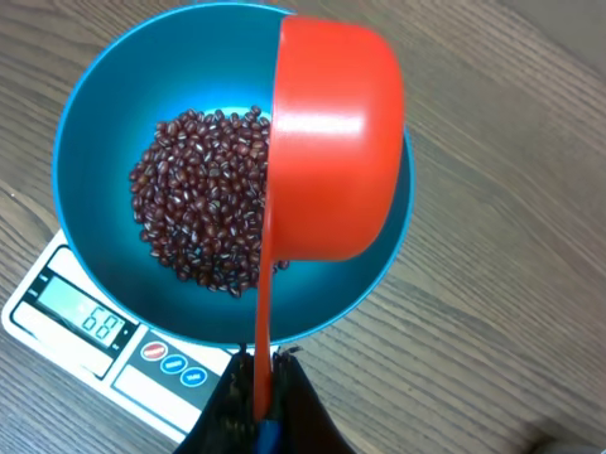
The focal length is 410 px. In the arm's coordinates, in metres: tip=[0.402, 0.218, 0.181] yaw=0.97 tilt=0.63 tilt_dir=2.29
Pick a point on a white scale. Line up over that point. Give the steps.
White scale: at (153, 371)
Where the gripper would land: (239, 338)
Offset right in the image: about -0.044 m
Offset up in the image: about -0.026 m
Image right, in the arm's axes = (cos(yaw), sin(yaw)) = (cos(0.97), sin(0.97)) = (0.565, 0.825)
Image up, in the arm's axes = (-sin(yaw), cos(yaw)) = (-0.825, 0.565)
Move = offset right * image right + offset up * image up = -0.044 * (0.565, 0.825) + (-0.026) * (-0.825, 0.565) = (-0.003, -0.051) m
Target = tip + move = (0.402, 0.218) + (-0.003, -0.051) = (0.399, 0.167) m
Length of the move = sqrt((-0.003)^2 + (-0.051)^2) = 0.051 m
Lined up before the move (within 0.02 m)? 0.051 >= 0.02, so no
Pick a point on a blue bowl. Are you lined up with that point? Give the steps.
Blue bowl: at (192, 61)
Where the gripper would land: (239, 338)
Offset right in the image: about -0.028 m
Offset up in the image: about 0.145 m
Image right, in the arm's axes = (cos(yaw), sin(yaw)) = (cos(0.97), sin(0.97)) = (0.565, 0.825)
Image up, in the arm's axes = (-sin(yaw), cos(yaw)) = (-0.825, 0.565)
Move = offset right * image right + offset up * image up = -0.028 * (0.565, 0.825) + 0.145 * (-0.825, 0.565) = (-0.135, 0.059) m
Target = tip + move = (0.402, 0.218) + (-0.135, 0.059) = (0.267, 0.277) m
Length of the move = sqrt((-0.135)^2 + 0.059^2) = 0.147 m
Lined up (within 0.02 m)? 0.147 >= 0.02, so no
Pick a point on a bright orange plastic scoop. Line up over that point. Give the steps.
Bright orange plastic scoop: at (344, 131)
Where the gripper would land: (239, 338)
Offset right in the image: about 0.013 m
Offset up in the image: about 0.055 m
Image right, in the arm's axes = (cos(yaw), sin(yaw)) = (cos(0.97), sin(0.97)) = (0.565, 0.825)
Image up, in the arm's axes = (-sin(yaw), cos(yaw)) = (-0.825, 0.565)
Move = offset right * image right + offset up * image up = 0.013 * (0.565, 0.825) + 0.055 * (-0.825, 0.565) = (-0.038, 0.042) m
Target = tip + move = (0.402, 0.218) + (-0.038, 0.042) = (0.364, 0.260) m
Length of the move = sqrt((-0.038)^2 + 0.042^2) = 0.057 m
Lined up before the move (within 0.02 m)? 0.057 >= 0.02, so no
